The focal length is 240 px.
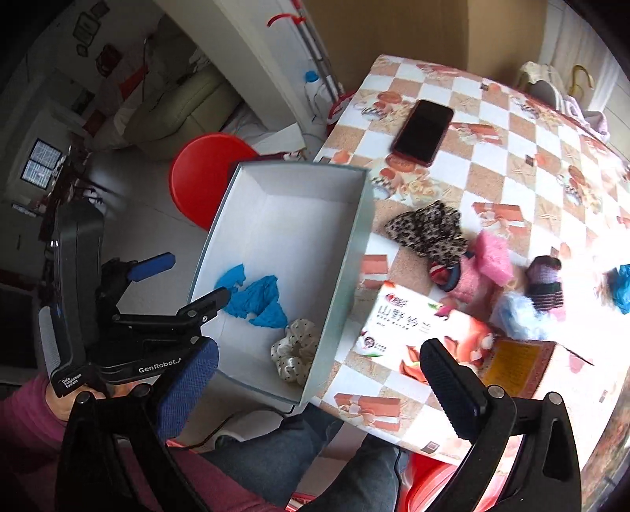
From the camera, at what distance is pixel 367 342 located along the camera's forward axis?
0.862 ft

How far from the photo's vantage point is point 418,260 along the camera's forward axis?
1.061 ft

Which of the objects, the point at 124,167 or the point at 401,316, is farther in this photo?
the point at 124,167

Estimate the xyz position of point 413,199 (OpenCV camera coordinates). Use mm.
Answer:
(147, -107, 342)

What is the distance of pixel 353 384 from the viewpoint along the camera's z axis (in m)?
0.311

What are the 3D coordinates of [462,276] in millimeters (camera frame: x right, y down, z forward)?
(179, 9, 263)

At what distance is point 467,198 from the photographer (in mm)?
314

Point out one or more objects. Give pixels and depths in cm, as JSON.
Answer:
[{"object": "bench", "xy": [492, 130], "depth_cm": 31.3}]

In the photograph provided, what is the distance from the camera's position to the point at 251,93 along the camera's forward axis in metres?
0.922

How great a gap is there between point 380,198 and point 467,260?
164mm

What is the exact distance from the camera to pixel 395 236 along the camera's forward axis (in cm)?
32.1

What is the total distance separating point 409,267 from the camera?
325mm

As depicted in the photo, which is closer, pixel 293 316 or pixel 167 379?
pixel 167 379

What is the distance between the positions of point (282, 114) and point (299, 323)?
1.111 meters

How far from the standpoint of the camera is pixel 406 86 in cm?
38.5

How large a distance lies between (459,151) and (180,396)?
1.529 feet

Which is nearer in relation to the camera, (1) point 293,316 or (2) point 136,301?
(1) point 293,316

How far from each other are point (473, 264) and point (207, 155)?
0.755m
